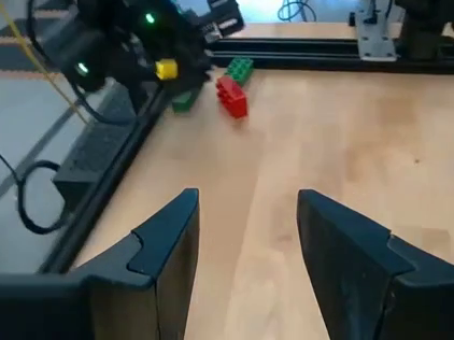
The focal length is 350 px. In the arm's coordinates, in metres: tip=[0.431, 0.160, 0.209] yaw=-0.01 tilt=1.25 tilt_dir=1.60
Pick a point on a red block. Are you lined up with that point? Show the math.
Red block: pixel (230, 93)
Going straight down, the gripper lands: below the picture
Error right in the picture ≈ -0.012 m
Error up in the picture ≈ 0.348 m
Picture right, in the arm's axes = (cos(yaw), sin(yaw)) = (cos(-0.01), sin(-0.01)) = (1.000, -0.010)
Picture up, in the arm's axes = (-sin(yaw), cos(yaw)) = (0.010, 1.000)
Move = error right × picture right + error up × picture up = -0.012 × (1.000, -0.010) + 0.348 × (0.010, 1.000) = (-0.009, 0.348) m
Target = tip + move = (0.431, 0.160) + (-0.009, 0.348) = (0.422, 0.508) m
Distance to move = √((-0.009)² + 0.348²) = 0.348 m
Lined up (within 0.02 m)? 0.348 ≥ 0.02, so no
